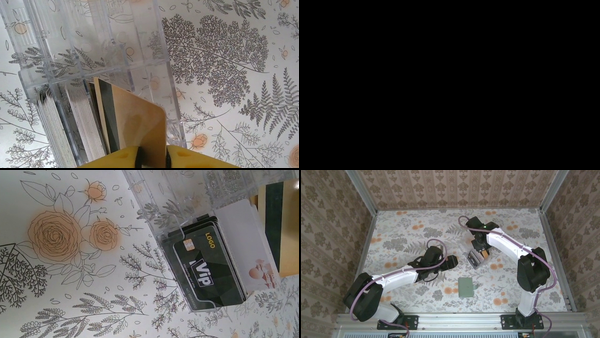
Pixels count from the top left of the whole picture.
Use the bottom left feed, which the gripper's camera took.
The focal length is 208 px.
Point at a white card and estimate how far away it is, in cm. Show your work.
Pixel: (248, 235)
Edge pixels: (232, 203), (266, 288)
Size in the image = sqrt((266 - 232)^2 + (288 - 203)^2) = 92 px
Physical size: about 9.2 cm
Depth = focal length * physical size / size in the image = 208 * 9.2 / 92 = 20.8 cm
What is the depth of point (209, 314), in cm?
25.8
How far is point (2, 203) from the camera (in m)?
0.14
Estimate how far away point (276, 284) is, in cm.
20.0
